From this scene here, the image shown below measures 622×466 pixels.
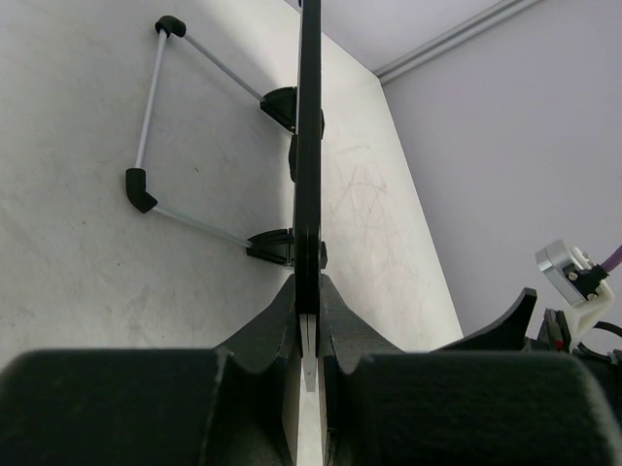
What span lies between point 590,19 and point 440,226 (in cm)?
45.0

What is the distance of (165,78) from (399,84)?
69.1 cm

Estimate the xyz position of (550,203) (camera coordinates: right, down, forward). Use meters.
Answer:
(0.446, -0.068, 0.714)

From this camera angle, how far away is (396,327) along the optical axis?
476mm

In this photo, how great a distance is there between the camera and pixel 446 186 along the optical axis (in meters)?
0.81

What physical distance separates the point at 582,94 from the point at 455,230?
331 mm

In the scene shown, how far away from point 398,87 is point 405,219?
1.168 feet

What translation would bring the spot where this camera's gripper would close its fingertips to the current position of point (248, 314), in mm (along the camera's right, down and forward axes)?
(-44, 34, 112)

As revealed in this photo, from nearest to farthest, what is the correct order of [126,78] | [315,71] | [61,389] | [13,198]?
[61,389] → [315,71] → [13,198] → [126,78]

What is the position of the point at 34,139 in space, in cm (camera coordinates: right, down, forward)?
(-13.2, -4.7, 17.7)

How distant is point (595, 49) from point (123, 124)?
2.646ft

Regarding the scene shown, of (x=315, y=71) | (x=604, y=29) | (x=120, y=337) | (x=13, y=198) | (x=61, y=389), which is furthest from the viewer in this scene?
(x=604, y=29)

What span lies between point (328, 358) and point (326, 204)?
352 mm

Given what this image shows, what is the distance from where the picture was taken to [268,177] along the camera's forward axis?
0.34 meters

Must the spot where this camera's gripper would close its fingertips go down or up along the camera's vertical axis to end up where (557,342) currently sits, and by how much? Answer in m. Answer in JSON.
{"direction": "down", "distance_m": 0.060}

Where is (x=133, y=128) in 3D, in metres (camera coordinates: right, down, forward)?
(-0.109, -0.066, 0.227)

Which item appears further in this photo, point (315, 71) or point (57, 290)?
point (57, 290)

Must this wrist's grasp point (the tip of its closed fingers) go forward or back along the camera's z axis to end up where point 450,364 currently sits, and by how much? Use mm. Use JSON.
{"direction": "back", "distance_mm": 116}

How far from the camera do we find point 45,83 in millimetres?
190

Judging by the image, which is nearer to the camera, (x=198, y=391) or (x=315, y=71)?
(x=198, y=391)

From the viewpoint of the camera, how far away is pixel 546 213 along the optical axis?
71.7 cm

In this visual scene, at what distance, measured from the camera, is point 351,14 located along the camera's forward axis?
2.053 feet

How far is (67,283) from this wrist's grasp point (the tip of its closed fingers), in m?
0.11

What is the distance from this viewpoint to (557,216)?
2.329 ft

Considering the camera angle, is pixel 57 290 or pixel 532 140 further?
pixel 532 140

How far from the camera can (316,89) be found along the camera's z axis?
4.12 inches

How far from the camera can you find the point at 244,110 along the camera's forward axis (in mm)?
337
